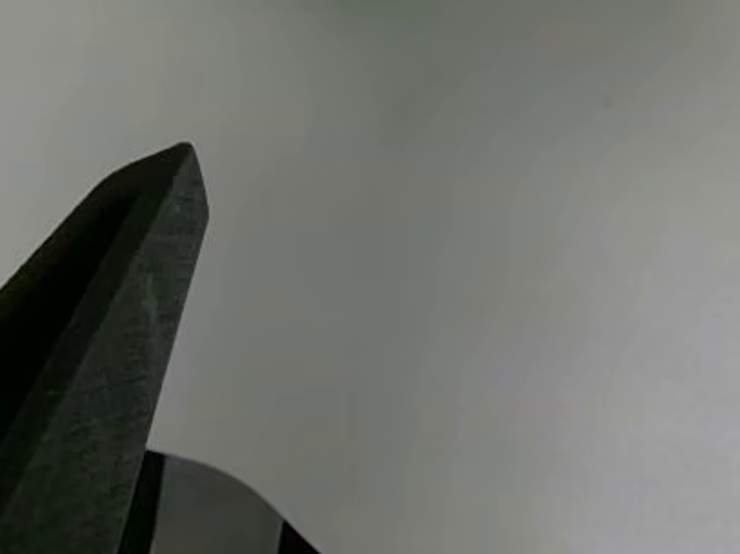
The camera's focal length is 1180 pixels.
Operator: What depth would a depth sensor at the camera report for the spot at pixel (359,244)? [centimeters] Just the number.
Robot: 33.7
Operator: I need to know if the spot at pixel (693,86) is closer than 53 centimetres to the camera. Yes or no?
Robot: Yes
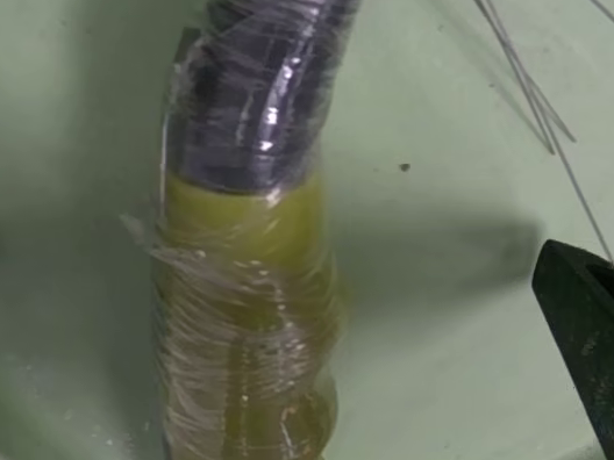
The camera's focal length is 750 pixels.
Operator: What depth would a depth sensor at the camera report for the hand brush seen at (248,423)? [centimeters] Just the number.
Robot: 10.9
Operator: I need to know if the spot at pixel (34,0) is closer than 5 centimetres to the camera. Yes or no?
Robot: No
